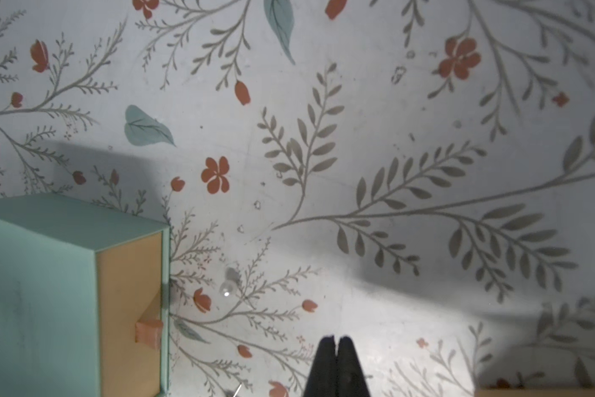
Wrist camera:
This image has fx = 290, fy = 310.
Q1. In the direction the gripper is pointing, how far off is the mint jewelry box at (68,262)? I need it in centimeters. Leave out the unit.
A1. 2.7

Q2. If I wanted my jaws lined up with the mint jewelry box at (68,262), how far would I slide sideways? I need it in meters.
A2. left: 0.110

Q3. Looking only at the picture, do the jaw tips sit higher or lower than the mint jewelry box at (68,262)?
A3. lower

